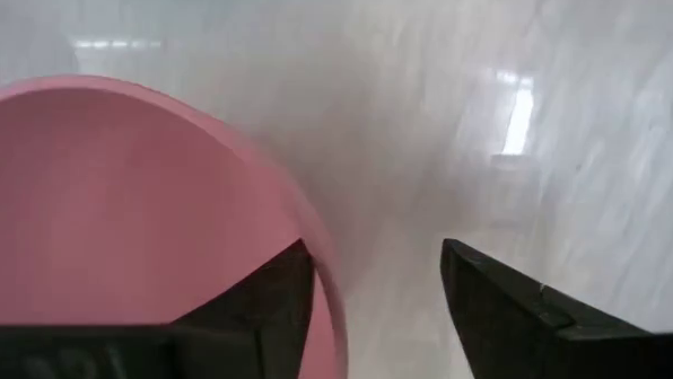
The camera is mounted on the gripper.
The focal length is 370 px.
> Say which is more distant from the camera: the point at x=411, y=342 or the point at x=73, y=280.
The point at x=411, y=342
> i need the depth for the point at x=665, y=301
5.8 inches
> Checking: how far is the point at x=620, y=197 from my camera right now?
5.7 inches
